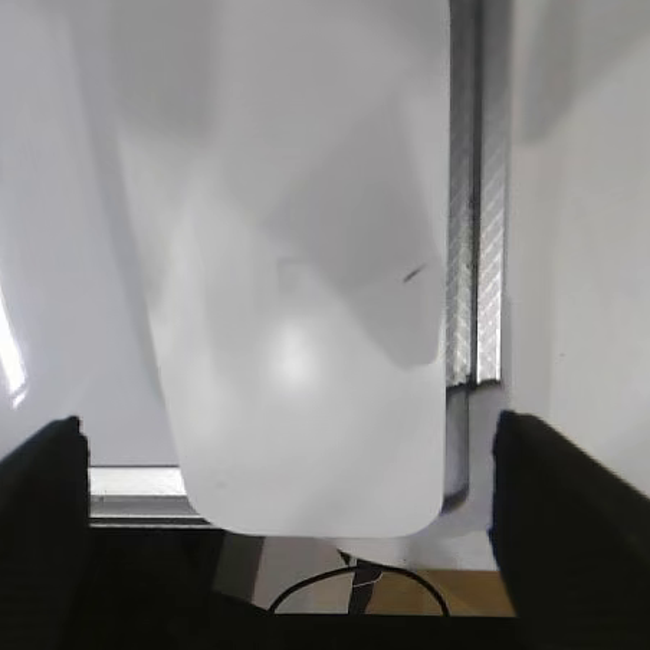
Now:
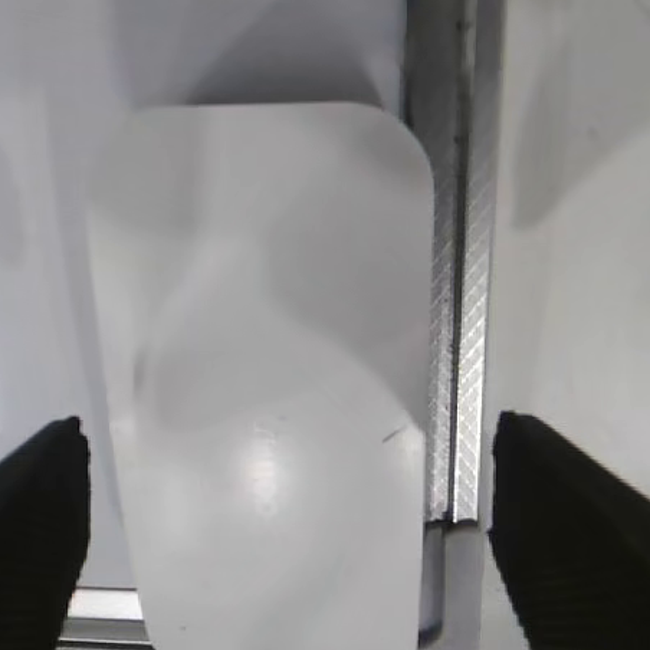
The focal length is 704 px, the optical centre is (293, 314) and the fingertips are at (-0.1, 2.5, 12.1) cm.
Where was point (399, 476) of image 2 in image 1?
[421, 317]
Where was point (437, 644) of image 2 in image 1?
[463, 509]
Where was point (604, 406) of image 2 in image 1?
[626, 264]
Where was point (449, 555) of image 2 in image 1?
[473, 416]
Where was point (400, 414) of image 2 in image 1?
[422, 251]
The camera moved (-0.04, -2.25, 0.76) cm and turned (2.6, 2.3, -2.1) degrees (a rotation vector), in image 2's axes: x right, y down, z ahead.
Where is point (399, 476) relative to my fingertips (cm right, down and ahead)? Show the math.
Match in image 1: (421, 317)
Lens distortion: small
Without the rotation = (421, 317) rotated by (-2.6, -2.3, 2.1) degrees = (391, 353)
Shift in y = 353 - 476 = -123 px
Pixels from centre = 353 - 314 = 39 px
Depth = (focal length * move down - pixels from centre * move ahead) / shift = (704 * (-2.25) - 39 * 0.76) / (-123) = (-1584 - 29.64) / (-123) = -1613.64 / (-123) = 13.1 cm
Right of the camera = (x - centre x) * depth / focal length = (399 - 293) * 13.1 / 704 = 2.0 cm
Down from the camera = (y - centre y) * depth / focal length = (476 - 314) * 13.1 / 704 = 3.0 cm
From the fingertips = (right, down, depth) - fingertips = (2.0, 3.0, 13.1) - (-0.1, 2.5, 12.1) = (2.1, 0.5, 1.0) cm
Is that point where the fingertips would close? maybe
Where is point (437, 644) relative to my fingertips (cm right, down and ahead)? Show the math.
Match in image 1: (463, 509)
Lens distortion: small
Without the rotation = (463, 509) rotated by (-2.6, -2.3, 2.1) degrees = (428, 548)
Shift in y = 548 - 644 = -96 px
Pixels from centre = 548 - 314 = 234 px
Depth = (focal length * move down - pixels from centre * move ahead) / shift = (704 * (-2.25) - 234 * 0.76) / (-96) = (-1584 - 177.84) / (-96) = -1761.84 / (-96) = 18.4 cm
Right of the camera = (x - centre x) * depth / focal length = (437 - 293) * 18.4 / 704 = 3.8 cm
Down from the camera = (y - centre y) * depth / focal length = (644 - 314) * 18.4 / 704 = 8.6 cm
From the fingertips = (right, down, depth) - fingertips = (3.8, 8.6, 18.4) - (-0.1, 2.5, 12.1) = (3.9, 6.1, 6.3) cm
Is that point where the fingertips would close? no
